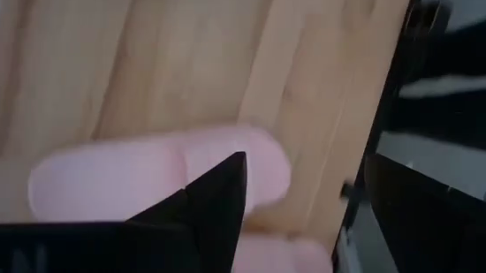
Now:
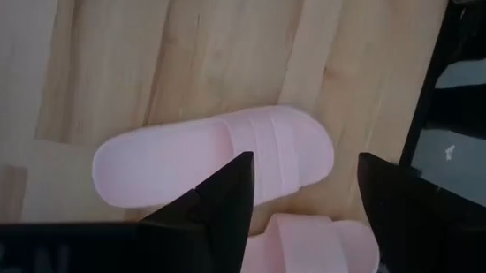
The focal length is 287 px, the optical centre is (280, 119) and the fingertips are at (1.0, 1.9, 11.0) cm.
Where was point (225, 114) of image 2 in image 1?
[182, 131]
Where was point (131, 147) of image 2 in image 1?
[76, 162]
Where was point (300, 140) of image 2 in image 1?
[257, 158]
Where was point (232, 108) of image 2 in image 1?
[189, 125]
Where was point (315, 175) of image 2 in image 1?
[271, 193]
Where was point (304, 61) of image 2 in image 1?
[264, 81]
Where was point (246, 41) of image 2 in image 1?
[206, 60]
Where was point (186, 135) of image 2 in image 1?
[139, 152]
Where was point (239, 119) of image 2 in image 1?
[195, 137]
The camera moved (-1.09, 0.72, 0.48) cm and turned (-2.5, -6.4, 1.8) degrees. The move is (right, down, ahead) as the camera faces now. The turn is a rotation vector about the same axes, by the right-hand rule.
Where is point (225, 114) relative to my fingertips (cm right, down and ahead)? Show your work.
Match in image 1: (182, 131)
Lens distortion: small
Corrected for the turn = (182, 131) rotated by (2.5, 6.4, -1.8) degrees = (217, 121)
Disparity in x = 217 − 225 = -8 px, too small to triangulate
Depth by eye ≈ 31.2 cm
Right of the camera = (x − centre x) × depth / focal length = (225 − 280) × 31.2 / 287 = -6.0 cm
Down from the camera = (y − centre y) × depth / focal length = (114 − 119) × 31.2 / 287 = -0.5 cm
From the fingertips = (right, down, depth) − fingertips = (-6.0, -0.5, 31.2) − (1.0, 1.9, 11.0) = (-7.0, -2.4, 20.2) cm
Would the fingertips close on that exact spot? no
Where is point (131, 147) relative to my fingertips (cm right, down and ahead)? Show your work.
Match in image 1: (76, 162)
Lens distortion: small
Corrected for the turn = (76, 162) rotated by (2.5, 6.4, -1.8) degrees = (123, 152)
Disparity in x = 123 − 131 = -8 px, too small to triangulate
Depth by eye ≈ 27.8 cm
Right of the camera = (x − centre x) × depth / focal length = (131 − 280) × 27.8 / 287 = -14.4 cm
Down from the camera = (y − centre y) × depth / focal length = (147 − 119) × 27.8 / 287 = 2.7 cm
From the fingertips = (right, down, depth) − fingertips = (-14.4, 2.7, 27.8) − (1.0, 1.9, 11.0) = (-15.4, 0.8, 16.8) cm
Would the fingertips close on that exact spot? no
